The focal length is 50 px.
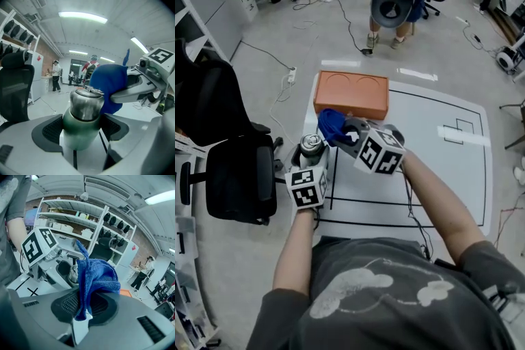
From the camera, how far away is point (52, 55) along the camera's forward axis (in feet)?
9.065

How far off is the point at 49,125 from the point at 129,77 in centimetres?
20.0

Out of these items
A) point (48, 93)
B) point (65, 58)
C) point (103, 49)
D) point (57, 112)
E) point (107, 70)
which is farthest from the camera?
point (65, 58)

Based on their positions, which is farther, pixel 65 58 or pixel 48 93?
pixel 65 58

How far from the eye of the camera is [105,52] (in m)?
3.123

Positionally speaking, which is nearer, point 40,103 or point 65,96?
point 40,103

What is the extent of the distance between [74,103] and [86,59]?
5361 millimetres

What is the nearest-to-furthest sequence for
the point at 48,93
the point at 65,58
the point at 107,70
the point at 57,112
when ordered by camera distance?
the point at 107,70, the point at 57,112, the point at 48,93, the point at 65,58

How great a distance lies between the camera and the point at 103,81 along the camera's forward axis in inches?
4.38

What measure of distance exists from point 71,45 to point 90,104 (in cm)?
373.3

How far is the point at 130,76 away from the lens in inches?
4.68

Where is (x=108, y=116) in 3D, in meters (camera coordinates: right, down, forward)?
(0.042, 0.056, 0.093)

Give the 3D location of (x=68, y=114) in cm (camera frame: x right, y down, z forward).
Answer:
(-3.3, 4.8, 8.4)

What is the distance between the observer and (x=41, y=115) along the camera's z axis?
836 millimetres

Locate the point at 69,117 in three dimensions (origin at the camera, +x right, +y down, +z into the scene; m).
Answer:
(-0.031, 0.052, 0.081)

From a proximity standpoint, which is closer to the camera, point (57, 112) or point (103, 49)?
point (57, 112)

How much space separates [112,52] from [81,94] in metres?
4.080

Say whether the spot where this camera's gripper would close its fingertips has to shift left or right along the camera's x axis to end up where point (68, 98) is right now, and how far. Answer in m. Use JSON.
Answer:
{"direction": "left", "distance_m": 0.779}

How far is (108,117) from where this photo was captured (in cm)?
8.9

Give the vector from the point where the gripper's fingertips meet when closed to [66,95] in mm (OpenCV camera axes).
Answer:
(-937, 331, 2122)

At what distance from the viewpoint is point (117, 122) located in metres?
0.066

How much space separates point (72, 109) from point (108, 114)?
74 mm

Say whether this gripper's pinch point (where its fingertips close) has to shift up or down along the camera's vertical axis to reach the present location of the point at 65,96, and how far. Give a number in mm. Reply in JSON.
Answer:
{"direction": "down", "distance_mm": 348}

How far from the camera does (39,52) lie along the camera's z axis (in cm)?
149.0

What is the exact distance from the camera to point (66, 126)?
0.261ft

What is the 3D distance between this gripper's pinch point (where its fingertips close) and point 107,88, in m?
0.070

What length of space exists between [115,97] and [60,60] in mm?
5345
